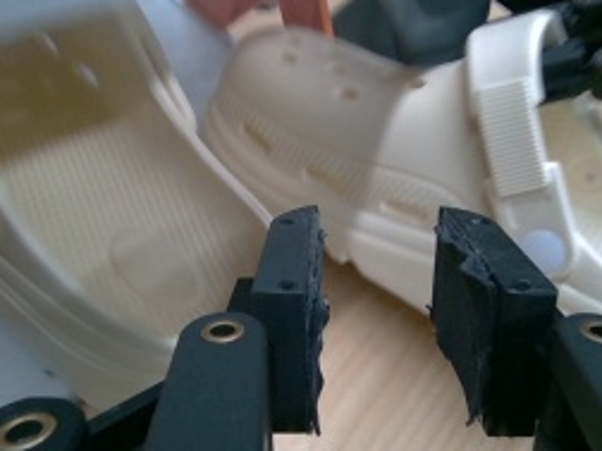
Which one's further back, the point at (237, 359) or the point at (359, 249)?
the point at (359, 249)
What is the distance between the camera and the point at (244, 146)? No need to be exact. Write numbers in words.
nine inches
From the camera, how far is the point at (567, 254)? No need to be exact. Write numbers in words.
seven inches
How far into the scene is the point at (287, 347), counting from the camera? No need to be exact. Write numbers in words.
three inches
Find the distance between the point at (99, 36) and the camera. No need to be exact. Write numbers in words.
eight inches
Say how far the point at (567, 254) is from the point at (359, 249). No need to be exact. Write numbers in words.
three inches
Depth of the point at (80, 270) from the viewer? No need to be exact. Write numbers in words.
seven inches
